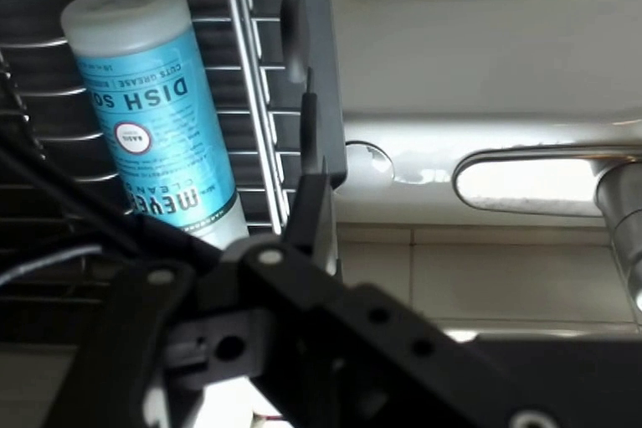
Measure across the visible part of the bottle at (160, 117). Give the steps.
Real span: about 5.9 cm
Endpoints: (104, 133), (214, 103)
Span in the image = sqrt((214 - 104)^2 + (133 - 103)^2) = 114 px
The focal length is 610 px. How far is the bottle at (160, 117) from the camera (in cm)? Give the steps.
Depth = focal length * real span / span in the image = 610 * 5.9 / 114 = 31.6 cm
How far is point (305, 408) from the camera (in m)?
0.103
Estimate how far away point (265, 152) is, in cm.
34.9
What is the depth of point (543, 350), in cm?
9.4
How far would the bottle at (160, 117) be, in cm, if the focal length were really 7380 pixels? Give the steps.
Depth = focal length * real span / span in the image = 7380 * 5.9 / 114 = 381.9 cm
